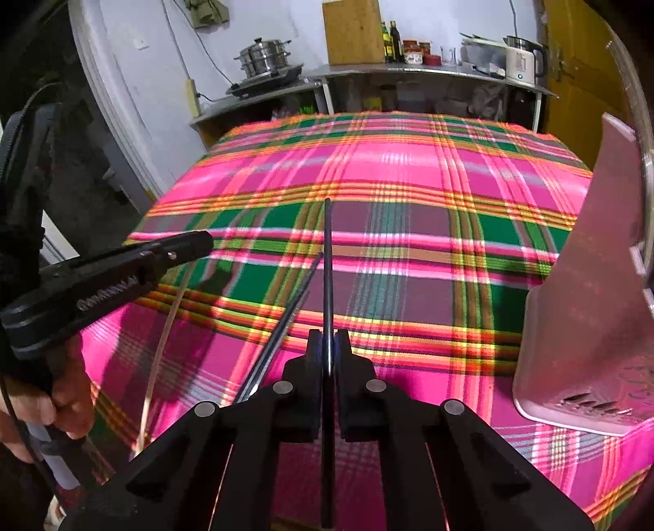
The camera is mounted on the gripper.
Depth of the spot at pixel <276, 304> from the viewer, in centimetres? Round it.

18cm

Which of the spot at pixel <282, 336> and the spot at pixel <278, 243> is at the front, depth-wise?

the spot at pixel <282, 336>

Please compute the straight-line distance between the spot at pixel <278, 243> and the spot at pixel <228, 360>. (Unit: centimetres) Round it.

11cm

Nearer to camera: the spot at pixel <228, 360>, or the spot at pixel <429, 473>?

the spot at pixel <429, 473>

Estimate the camera's range to the spot at pixel <463, 230>. (Unit: centimetres) Round it.

18cm

